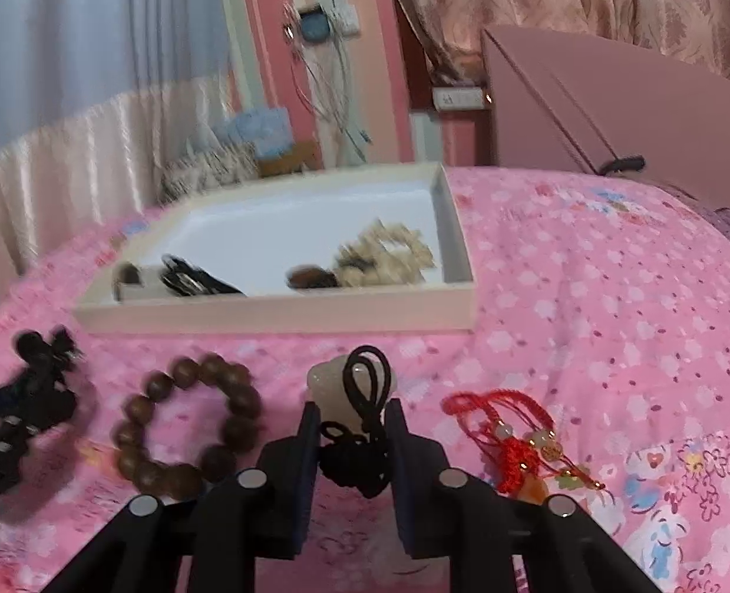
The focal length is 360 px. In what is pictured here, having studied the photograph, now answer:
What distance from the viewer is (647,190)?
1.227 ft

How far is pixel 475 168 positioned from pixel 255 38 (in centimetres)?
92.4

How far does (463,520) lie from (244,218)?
41.2 centimetres

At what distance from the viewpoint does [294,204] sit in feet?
1.383

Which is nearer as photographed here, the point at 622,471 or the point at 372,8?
the point at 622,471

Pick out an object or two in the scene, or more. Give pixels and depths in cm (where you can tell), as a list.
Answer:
- pale stone [329,384]: 12.3 cm
- red knotted cord charm [517,439]
- pink floral bedspread [614,312]: 19.7 cm

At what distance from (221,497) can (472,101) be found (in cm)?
108.7

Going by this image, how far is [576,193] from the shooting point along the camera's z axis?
0.347 m

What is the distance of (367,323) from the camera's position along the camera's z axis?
21.4cm

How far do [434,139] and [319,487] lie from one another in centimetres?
108.2

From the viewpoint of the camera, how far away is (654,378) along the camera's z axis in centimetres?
15.0

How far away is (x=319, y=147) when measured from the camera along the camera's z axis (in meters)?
1.096

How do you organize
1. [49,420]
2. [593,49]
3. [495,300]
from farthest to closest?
[593,49] > [495,300] > [49,420]

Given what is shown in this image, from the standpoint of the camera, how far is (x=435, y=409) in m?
0.168

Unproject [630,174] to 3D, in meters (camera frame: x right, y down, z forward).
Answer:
(0.759, -0.359, 0.789)

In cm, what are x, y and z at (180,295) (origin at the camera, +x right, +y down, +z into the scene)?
(-13.6, -0.2, 24.5)

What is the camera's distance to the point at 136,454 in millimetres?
144

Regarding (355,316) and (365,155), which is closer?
(355,316)
